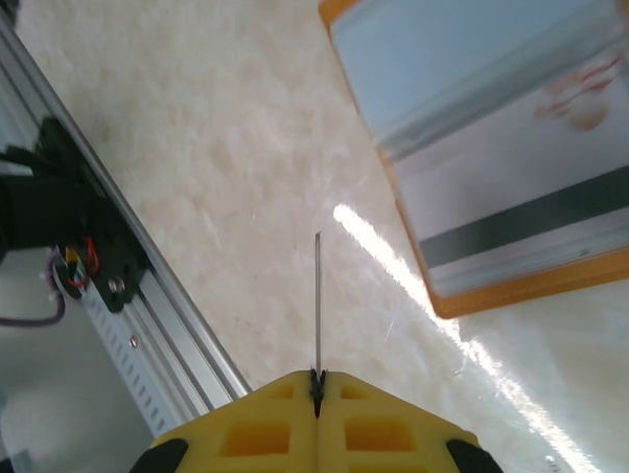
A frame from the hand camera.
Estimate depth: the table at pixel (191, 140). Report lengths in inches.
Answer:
About 10.9 inches.
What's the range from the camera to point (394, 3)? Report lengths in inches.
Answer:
About 7.2 inches.
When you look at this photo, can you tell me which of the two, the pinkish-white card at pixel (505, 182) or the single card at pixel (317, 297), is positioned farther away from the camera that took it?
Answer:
The single card.
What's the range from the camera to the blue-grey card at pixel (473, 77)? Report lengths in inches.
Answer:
About 6.6 inches.
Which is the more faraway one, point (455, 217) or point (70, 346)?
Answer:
Point (70, 346).
